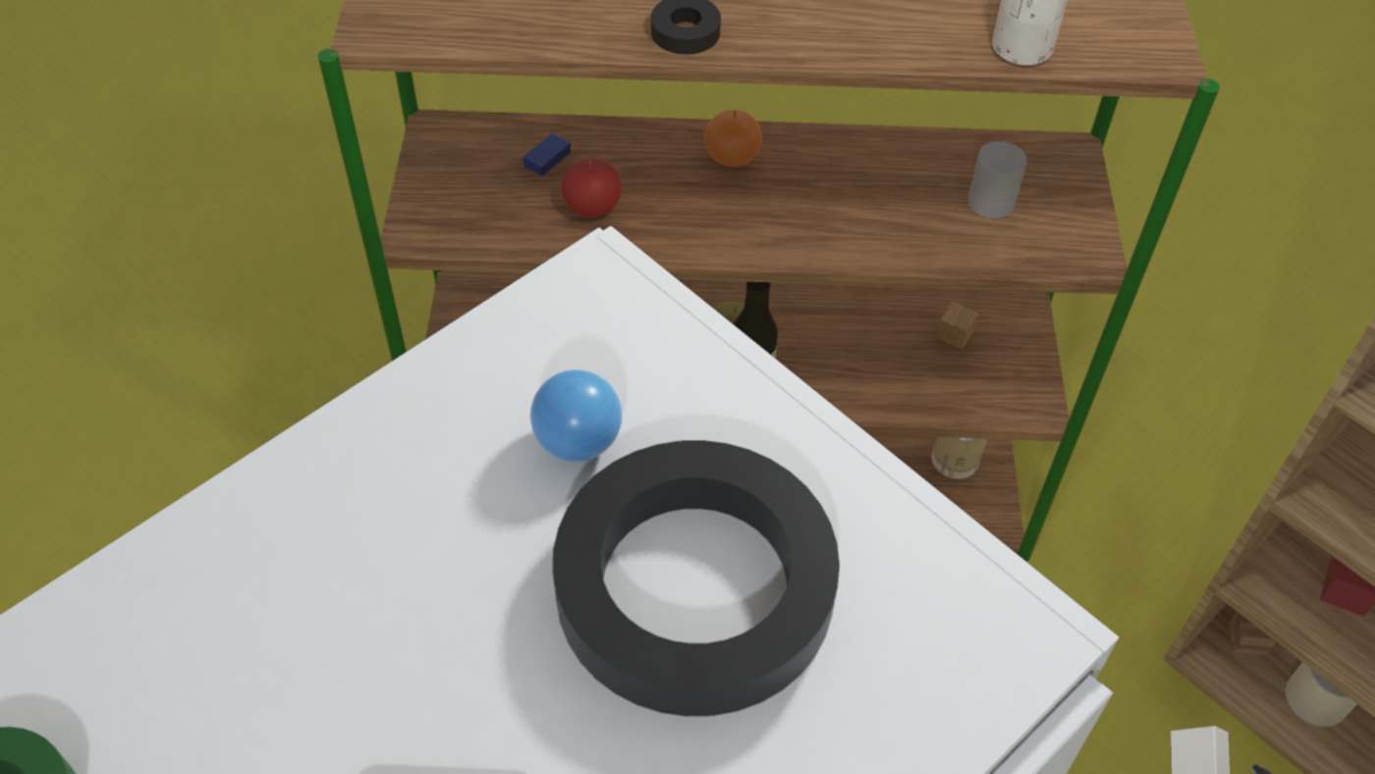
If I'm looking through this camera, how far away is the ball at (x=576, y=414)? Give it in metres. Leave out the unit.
0.6
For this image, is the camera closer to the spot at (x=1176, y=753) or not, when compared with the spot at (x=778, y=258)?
yes
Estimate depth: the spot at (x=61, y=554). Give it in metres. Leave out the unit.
2.1
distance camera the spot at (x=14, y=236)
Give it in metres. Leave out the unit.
2.5
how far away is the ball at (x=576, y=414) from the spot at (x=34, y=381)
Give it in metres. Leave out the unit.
2.0
